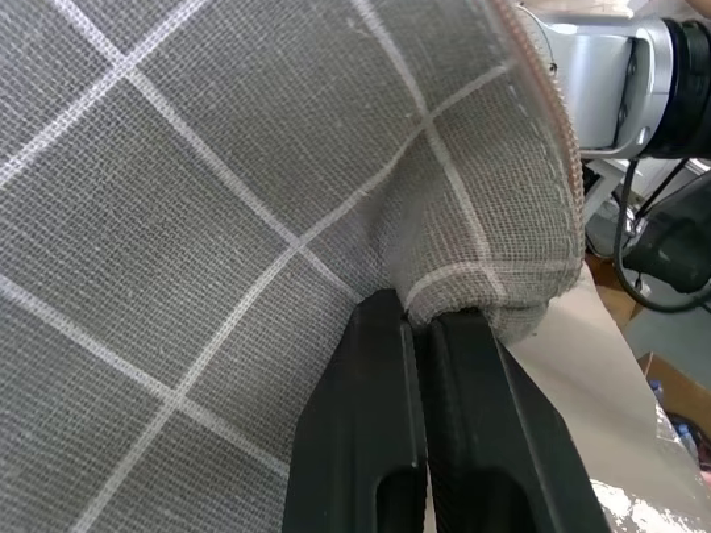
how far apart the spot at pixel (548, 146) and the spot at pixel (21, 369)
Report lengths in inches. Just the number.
3.2

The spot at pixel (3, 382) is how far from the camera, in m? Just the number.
0.067

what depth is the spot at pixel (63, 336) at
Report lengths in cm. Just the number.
7.0

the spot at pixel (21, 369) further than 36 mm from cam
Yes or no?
yes

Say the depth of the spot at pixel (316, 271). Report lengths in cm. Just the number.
9.1

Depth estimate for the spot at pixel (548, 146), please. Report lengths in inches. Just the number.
3.1

